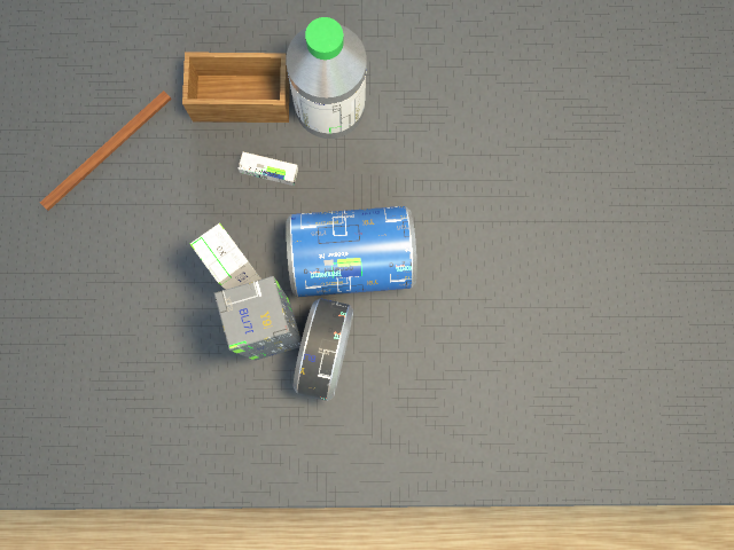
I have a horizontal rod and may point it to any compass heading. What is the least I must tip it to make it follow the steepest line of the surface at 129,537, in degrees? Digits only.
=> 0
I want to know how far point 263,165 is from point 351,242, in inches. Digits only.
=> 5.3
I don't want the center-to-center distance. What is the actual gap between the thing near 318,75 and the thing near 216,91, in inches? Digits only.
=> 0.2
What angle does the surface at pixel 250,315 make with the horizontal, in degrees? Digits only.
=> 0
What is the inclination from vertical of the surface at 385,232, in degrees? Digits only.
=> 78
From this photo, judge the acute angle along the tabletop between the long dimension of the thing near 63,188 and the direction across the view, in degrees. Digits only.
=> 45
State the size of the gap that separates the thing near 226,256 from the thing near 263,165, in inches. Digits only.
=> 2.9
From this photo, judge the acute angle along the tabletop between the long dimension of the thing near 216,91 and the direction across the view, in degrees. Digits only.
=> 0
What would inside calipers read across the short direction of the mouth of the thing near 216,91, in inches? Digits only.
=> 1.6
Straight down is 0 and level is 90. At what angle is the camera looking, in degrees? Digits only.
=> 10
